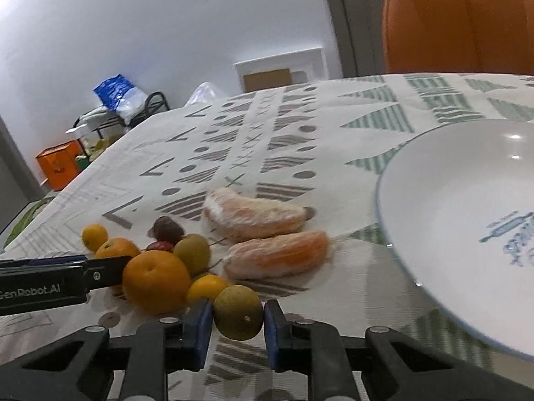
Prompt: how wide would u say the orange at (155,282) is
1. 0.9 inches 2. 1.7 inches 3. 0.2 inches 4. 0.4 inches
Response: 2. 1.7 inches

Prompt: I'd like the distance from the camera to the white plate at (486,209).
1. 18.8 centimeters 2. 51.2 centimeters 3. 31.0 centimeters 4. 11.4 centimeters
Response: 1. 18.8 centimeters

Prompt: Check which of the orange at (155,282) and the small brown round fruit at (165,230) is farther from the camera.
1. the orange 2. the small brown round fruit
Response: 2. the small brown round fruit

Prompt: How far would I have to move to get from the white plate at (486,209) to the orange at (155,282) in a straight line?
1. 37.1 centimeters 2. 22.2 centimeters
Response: 2. 22.2 centimeters

